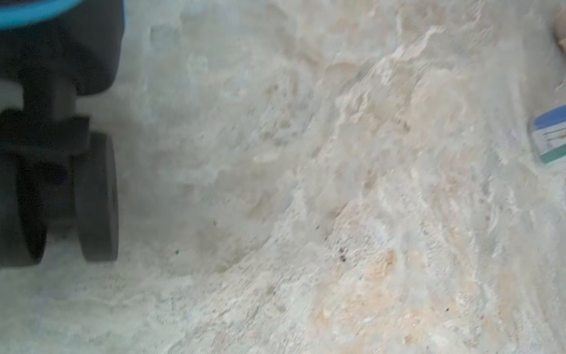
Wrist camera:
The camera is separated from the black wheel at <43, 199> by 0.161 m.
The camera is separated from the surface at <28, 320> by 0.179 m.
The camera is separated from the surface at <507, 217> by 0.328 m.
